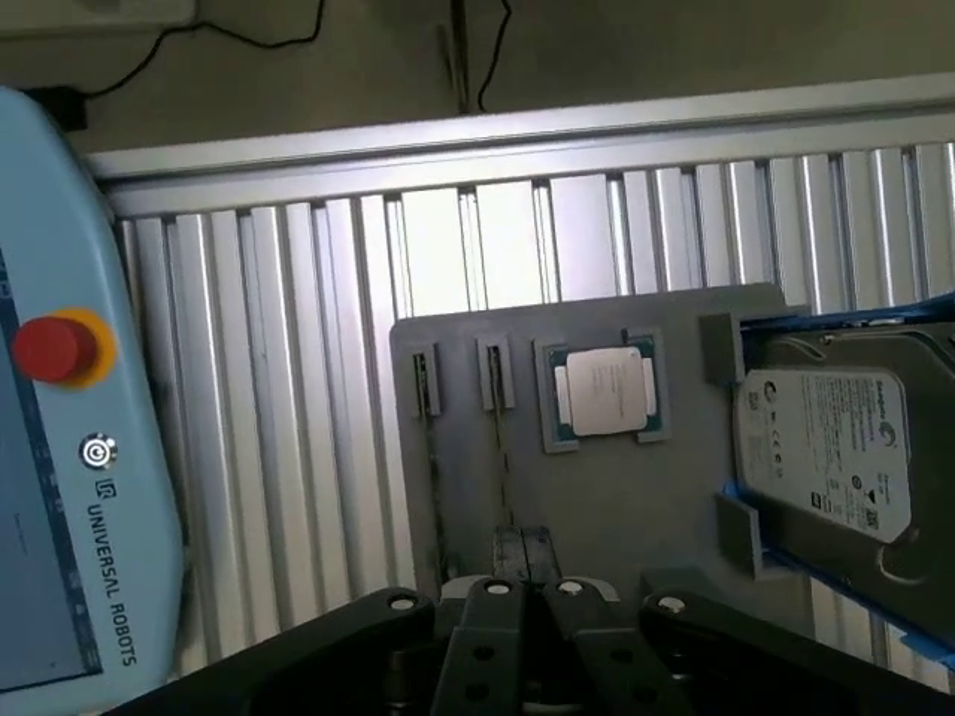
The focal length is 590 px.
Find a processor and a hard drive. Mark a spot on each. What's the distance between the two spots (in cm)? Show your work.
Processor: at (606, 391), depth ≈ 29.3 cm
Hard drive: at (836, 448), depth ≈ 21.9 cm
Difference across the image ≈ 7.3 cm
Depth difference = 29.3 − 21.9 = 7.4 cm
Total distance = √(difference across the image² + depth difference²) = √(7.3² + 7.4²) = 10.4 cm
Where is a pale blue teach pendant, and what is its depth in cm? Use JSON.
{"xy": [76, 492], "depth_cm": 27.5}
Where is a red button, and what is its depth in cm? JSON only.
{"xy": [52, 345], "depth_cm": 25.1}
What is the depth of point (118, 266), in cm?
27.5
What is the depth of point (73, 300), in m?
0.27
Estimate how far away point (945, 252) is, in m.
0.32
